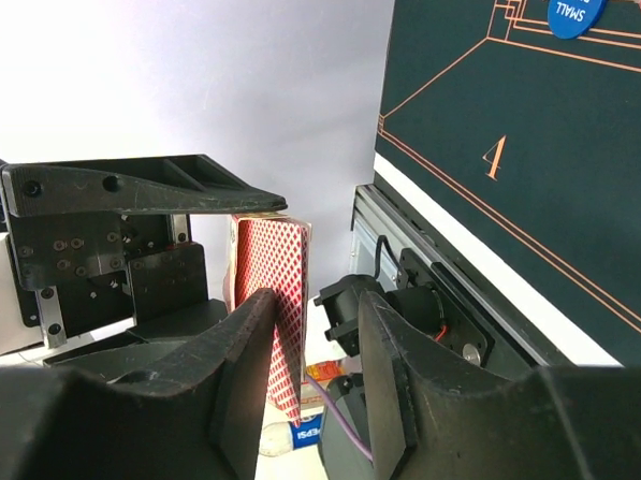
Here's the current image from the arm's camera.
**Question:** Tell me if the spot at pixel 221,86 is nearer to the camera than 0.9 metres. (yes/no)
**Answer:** Yes.

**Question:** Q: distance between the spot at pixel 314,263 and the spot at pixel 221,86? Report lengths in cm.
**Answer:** 36.5

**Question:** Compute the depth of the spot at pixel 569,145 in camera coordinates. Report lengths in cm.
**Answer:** 33.2

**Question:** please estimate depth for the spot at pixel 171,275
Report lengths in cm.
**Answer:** 24.1

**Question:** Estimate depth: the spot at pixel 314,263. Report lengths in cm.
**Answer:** 81.7

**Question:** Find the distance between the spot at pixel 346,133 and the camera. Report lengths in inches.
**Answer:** 27.1

